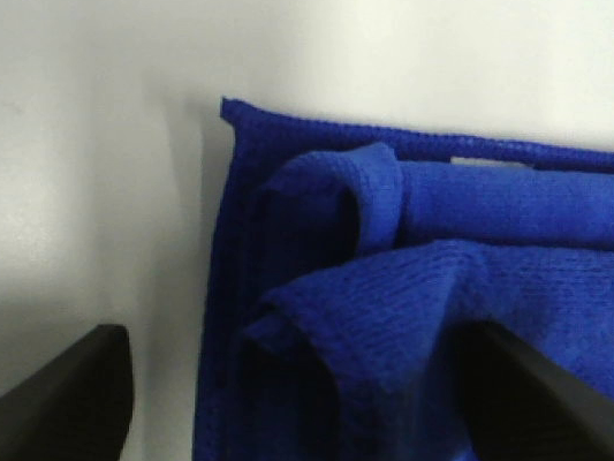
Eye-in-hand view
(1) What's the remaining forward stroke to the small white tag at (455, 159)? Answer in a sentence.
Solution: Along the gripper's pointing direction, the small white tag at (455, 159) lies ahead of the fingertips by 3.6 centimetres.
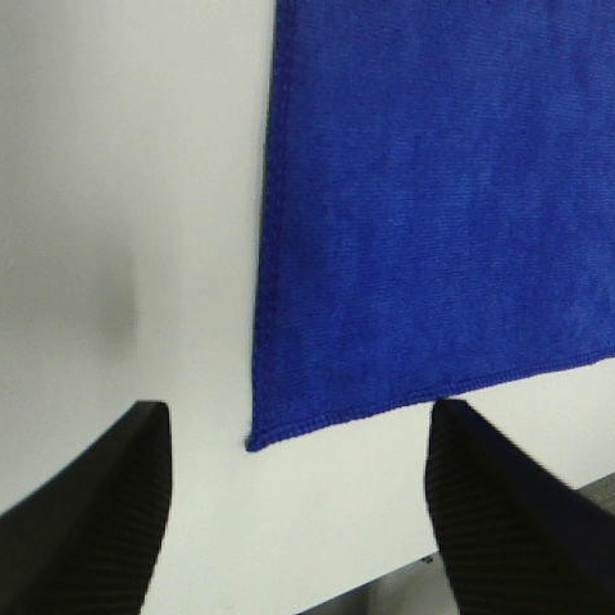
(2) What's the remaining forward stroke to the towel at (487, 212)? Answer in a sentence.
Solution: Along the gripper's pointing direction, the towel at (487, 212) lies ahead of the fingertips by 9.0 centimetres.
